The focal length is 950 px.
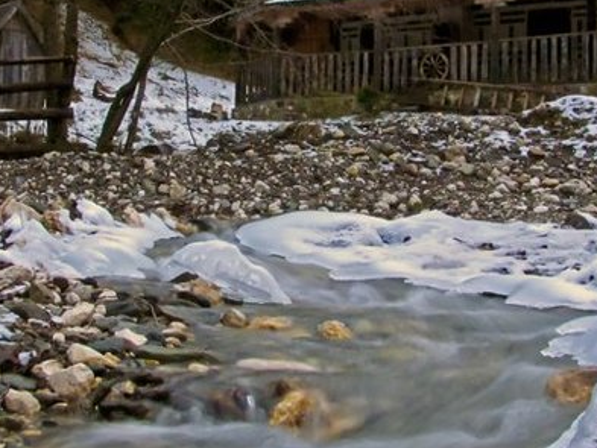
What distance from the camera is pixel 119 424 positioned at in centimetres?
431

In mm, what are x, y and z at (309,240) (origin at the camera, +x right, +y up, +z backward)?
(95, -145, -8398)

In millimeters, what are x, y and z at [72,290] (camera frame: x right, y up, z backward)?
(-1424, -418, -6019)

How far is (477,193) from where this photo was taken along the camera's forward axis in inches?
390

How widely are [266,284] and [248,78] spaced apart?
16.3 meters

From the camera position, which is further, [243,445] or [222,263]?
[222,263]

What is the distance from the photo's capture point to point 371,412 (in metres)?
4.60

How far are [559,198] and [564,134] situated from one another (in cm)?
295

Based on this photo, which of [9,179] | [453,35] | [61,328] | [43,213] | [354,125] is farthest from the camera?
[453,35]

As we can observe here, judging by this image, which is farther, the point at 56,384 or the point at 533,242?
the point at 533,242

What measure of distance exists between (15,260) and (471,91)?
44.8 feet

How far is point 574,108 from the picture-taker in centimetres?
1296

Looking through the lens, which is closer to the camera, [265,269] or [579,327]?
[579,327]

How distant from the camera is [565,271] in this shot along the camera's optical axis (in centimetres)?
717

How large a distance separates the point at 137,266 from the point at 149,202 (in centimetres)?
214

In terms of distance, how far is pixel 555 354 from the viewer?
17.3ft

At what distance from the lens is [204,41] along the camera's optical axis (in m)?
32.3

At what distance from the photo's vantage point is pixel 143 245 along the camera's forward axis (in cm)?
777

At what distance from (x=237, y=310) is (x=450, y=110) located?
536 inches

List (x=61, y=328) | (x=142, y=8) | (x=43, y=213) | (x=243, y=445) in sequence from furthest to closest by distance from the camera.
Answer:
1. (x=142, y=8)
2. (x=43, y=213)
3. (x=61, y=328)
4. (x=243, y=445)

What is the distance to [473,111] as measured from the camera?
18.2m

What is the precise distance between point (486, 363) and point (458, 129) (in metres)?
7.66

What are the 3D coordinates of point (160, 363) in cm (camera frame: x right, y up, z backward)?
(-71, -72, -495)
